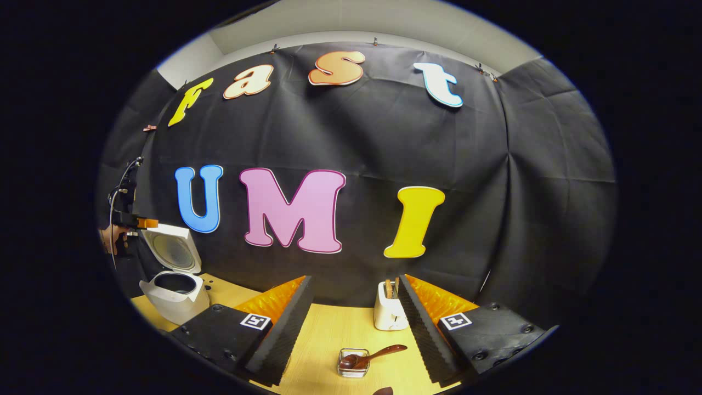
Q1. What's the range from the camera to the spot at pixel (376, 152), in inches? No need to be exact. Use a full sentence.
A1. Seen from the camera, the spot at pixel (376, 152) lies at a depth of 21 inches.

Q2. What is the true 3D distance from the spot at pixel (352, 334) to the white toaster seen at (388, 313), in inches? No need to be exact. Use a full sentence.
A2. From the spot at pixel (352, 334) to the white toaster seen at (388, 313) it is 7 inches.

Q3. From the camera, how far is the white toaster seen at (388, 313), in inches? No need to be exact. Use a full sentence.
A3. In this image, the depth of the white toaster seen at (388, 313) is roughly 18 inches.

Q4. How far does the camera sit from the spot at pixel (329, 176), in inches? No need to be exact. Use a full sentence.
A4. The spot at pixel (329, 176) sits 21 inches from the camera.

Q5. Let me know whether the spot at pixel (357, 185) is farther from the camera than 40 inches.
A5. no

